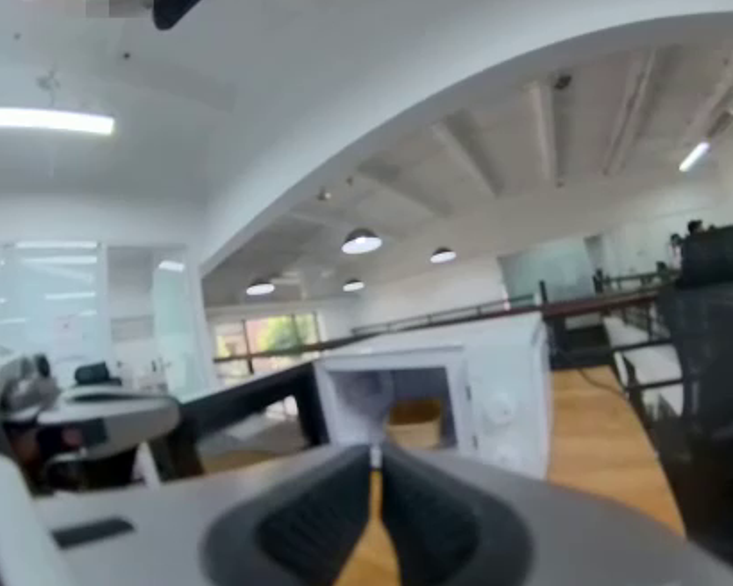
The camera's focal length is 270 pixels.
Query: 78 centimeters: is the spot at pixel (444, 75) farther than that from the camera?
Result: Yes.
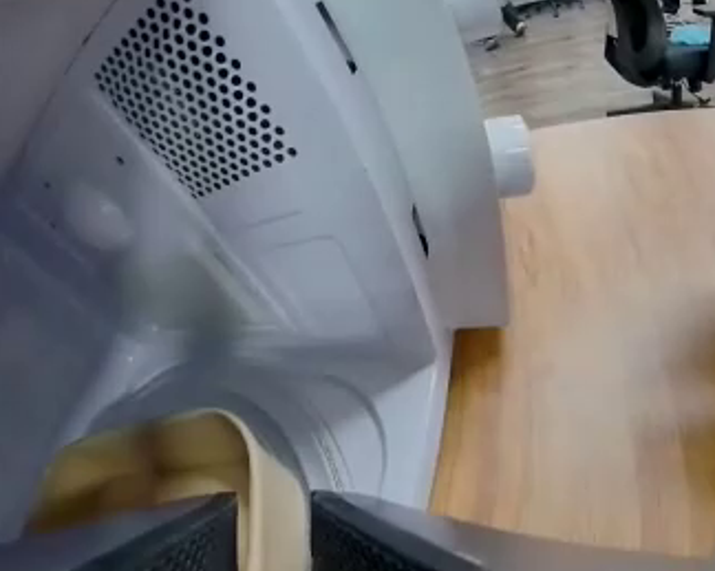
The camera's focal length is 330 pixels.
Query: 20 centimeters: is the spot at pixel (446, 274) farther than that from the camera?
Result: No.
